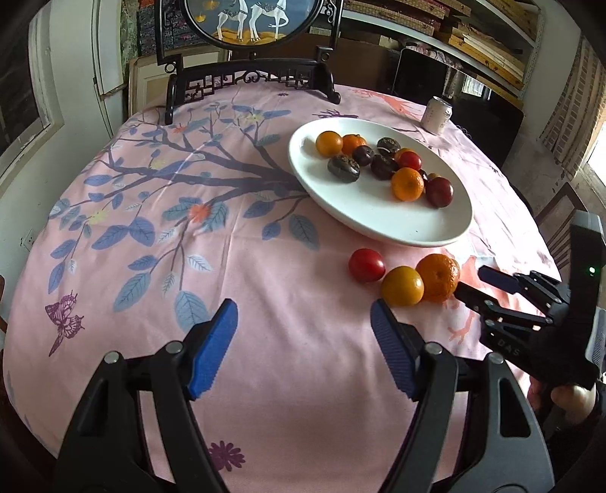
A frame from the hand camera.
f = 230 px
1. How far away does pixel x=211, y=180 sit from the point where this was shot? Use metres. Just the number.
0.26
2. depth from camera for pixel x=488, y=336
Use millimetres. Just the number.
119
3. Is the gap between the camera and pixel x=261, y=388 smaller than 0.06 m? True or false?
False
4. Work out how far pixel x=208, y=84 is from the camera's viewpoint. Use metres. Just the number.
0.39
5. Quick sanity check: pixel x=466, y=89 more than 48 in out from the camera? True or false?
True
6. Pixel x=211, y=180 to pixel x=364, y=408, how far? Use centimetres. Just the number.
28
